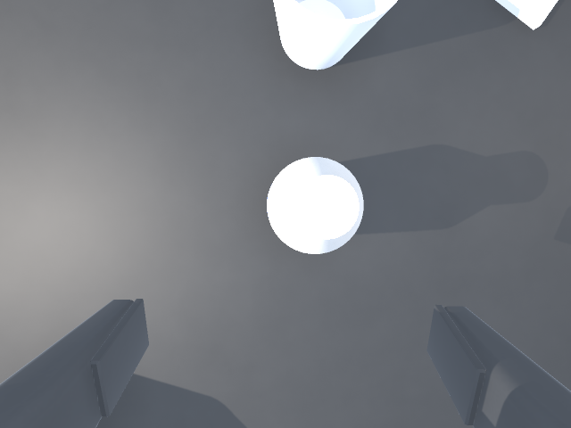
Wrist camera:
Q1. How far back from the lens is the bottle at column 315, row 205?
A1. The bottle at column 315, row 205 lies at roughly 17.0 centimeters from the camera.

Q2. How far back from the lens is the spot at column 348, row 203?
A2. The spot at column 348, row 203 lies at roughly 17.1 centimeters from the camera.

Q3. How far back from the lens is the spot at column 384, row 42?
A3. The spot at column 384, row 42 lies at roughly 30.0 centimeters from the camera.

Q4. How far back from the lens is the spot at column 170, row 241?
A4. The spot at column 170, row 241 lies at roughly 29.7 centimeters from the camera.

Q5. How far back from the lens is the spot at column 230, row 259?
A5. The spot at column 230, row 259 lies at roughly 30.1 centimeters from the camera.

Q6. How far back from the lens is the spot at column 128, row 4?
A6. The spot at column 128, row 4 lies at roughly 28.9 centimeters from the camera.

